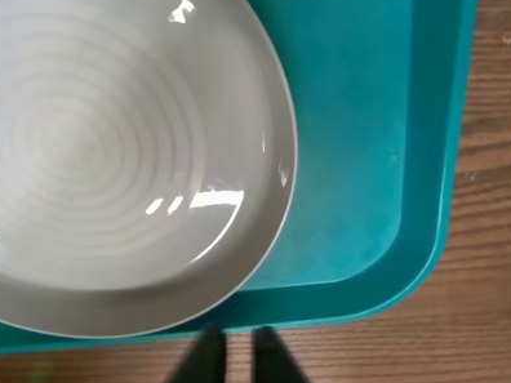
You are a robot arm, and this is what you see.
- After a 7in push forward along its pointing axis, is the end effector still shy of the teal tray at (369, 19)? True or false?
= False.
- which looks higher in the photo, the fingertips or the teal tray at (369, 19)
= The teal tray at (369, 19).
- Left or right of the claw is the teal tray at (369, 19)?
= right
